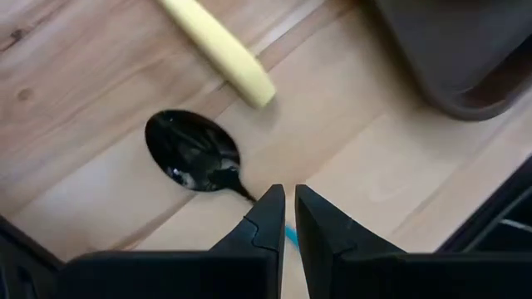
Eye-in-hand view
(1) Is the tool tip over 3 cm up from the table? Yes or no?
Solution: yes
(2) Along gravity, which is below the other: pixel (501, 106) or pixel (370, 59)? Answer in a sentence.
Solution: Of pixel (501, 106) and pixel (370, 59), pixel (370, 59) is lower.
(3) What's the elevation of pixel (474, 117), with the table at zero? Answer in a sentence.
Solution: Measured up from the table, pixel (474, 117) is at 2.1 cm.
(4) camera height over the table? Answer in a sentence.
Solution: The lens's height over the table is 17.1 cm.
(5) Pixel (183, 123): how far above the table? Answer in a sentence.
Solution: Pixel (183, 123) is 1.6 cm above the table.
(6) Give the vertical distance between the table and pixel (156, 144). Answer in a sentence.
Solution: Measured up from the table, pixel (156, 144) is at 1.7 cm.
